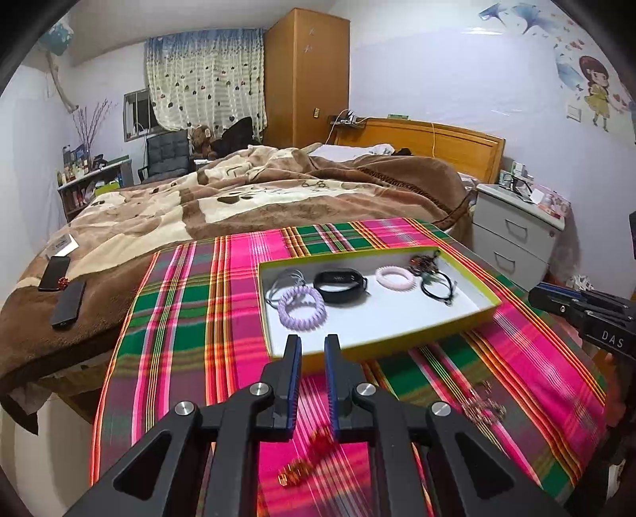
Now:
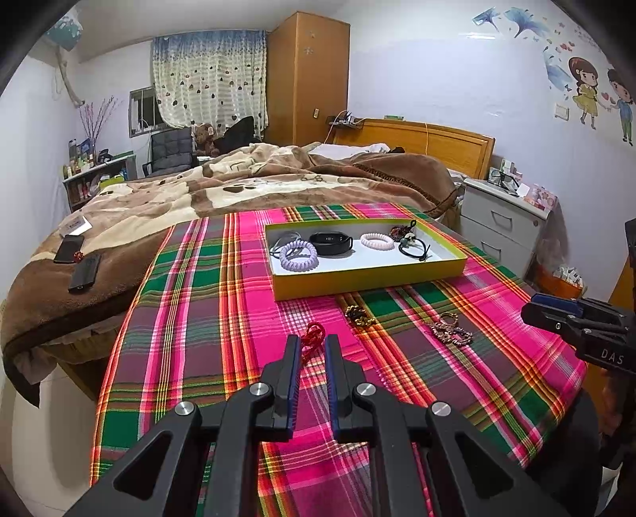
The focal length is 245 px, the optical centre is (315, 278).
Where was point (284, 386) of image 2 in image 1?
on the gripper
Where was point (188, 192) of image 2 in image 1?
[180, 203]
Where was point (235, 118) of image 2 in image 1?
[232, 119]
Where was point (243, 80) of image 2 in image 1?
[240, 80]
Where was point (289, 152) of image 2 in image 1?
[289, 155]
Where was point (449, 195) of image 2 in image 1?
[462, 202]
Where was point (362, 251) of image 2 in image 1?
[379, 294]
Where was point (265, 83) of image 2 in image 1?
[263, 82]
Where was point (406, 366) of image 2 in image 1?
hidden
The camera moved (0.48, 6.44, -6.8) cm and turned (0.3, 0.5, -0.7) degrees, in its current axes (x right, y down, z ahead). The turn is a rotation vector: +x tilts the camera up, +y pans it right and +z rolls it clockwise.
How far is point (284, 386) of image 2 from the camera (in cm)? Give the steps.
In image 1: it moves with the camera, so can't triangulate
Estimated depth ≈ 8.0 cm
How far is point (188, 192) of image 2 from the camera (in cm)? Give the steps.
In image 1: (180, 203)
Lens distortion: too large to triangulate
Estimated depth ≈ 82.9 cm
